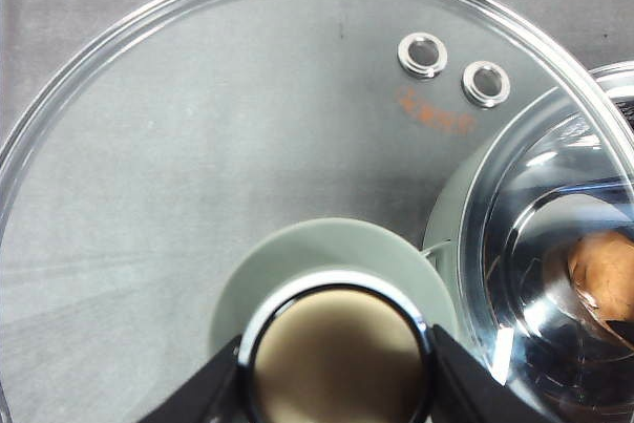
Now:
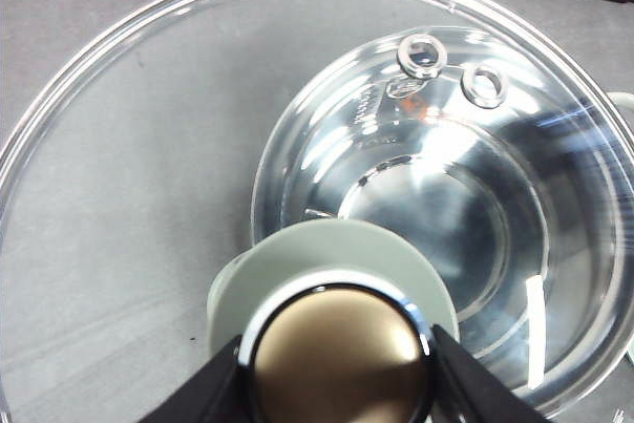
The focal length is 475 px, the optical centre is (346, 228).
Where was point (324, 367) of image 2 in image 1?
moved
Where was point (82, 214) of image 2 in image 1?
[259, 166]
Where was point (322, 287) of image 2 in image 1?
moved
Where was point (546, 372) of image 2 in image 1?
out of view
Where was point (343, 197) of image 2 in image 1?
[520, 212]
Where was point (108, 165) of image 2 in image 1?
[292, 126]
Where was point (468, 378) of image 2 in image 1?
on the gripper
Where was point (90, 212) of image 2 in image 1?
[267, 166]
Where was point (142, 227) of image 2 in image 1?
[310, 191]
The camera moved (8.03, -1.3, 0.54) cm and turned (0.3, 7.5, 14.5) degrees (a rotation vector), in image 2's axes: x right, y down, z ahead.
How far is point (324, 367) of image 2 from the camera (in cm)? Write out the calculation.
Same point in image 1: it moved, so can't triangulate
Estimated depth ≈ 9.3 cm
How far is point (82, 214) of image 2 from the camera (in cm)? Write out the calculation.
Same point in image 1: (259, 166)
Lens distortion: small
Corrected for the turn = (259, 166) rotated by (-0.3, -7.5, -14.5) degrees = (180, 199)
Parallax in x = 180 - 82 = 98 px
Pixels from centre = 180 - 346 = -166 px
Depth = (focal length × move right - pixels from centre × move ahead) / parallax = (475 × 8.03 - (-166) × 0.54) / 98 = (3814.25 - (-89.64)) / 98 = 3903.89 / 98 = 39.8 cm
